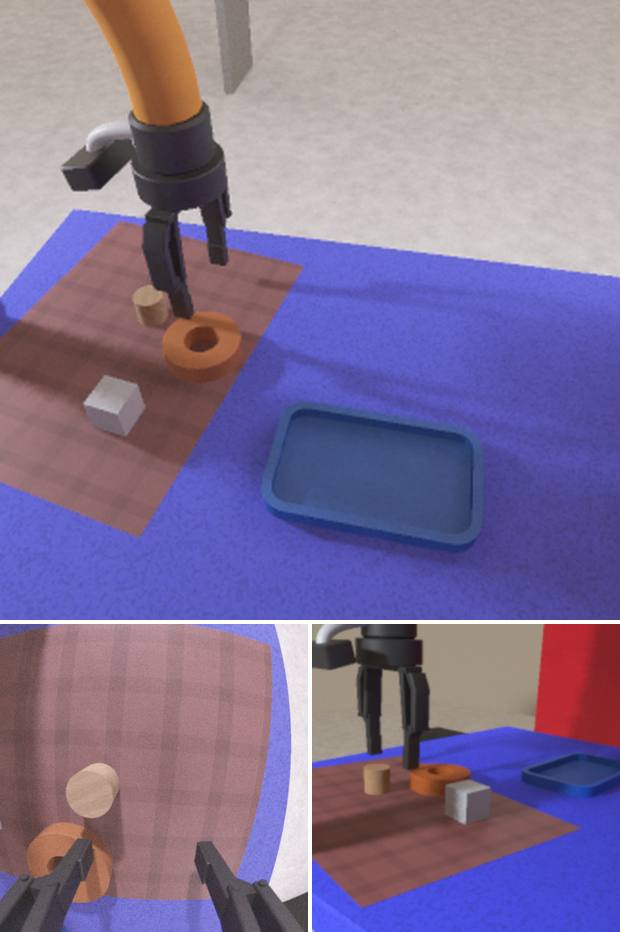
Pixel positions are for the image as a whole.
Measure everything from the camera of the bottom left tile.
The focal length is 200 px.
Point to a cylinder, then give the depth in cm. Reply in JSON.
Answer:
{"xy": [92, 790], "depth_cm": 10.8}

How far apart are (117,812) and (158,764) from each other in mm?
46

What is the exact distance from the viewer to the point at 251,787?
14.1cm

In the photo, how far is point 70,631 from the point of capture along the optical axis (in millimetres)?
109

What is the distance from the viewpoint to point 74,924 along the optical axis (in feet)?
0.57

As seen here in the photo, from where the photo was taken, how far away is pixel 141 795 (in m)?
0.14

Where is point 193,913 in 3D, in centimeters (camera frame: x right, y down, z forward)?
(4.2, 13.9, 17.1)

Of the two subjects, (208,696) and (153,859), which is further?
(153,859)

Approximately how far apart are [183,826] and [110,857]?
0.204 feet

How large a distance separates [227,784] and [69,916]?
0.21 meters

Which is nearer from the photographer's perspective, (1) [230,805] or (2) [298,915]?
(1) [230,805]

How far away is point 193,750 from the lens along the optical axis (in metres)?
0.13

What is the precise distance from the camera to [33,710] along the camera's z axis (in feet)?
0.40

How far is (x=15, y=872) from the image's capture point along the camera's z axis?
0.507ft

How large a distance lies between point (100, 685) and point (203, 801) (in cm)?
10.8

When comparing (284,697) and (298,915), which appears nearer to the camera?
(284,697)

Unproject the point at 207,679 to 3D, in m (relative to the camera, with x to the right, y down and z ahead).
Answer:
(0.037, -0.067, 0.122)

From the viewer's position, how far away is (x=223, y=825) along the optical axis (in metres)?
0.15
